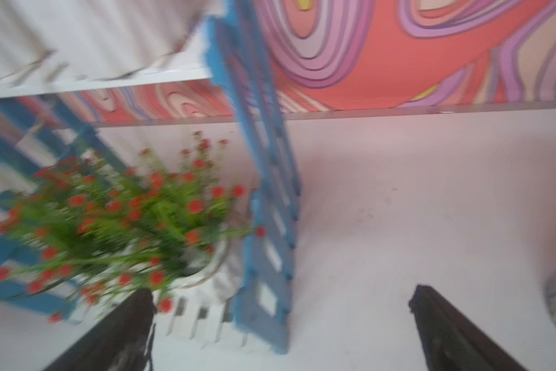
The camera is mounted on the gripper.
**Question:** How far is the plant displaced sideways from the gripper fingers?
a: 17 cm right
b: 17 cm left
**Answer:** b

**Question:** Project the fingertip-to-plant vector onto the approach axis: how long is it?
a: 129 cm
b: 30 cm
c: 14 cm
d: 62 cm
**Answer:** c

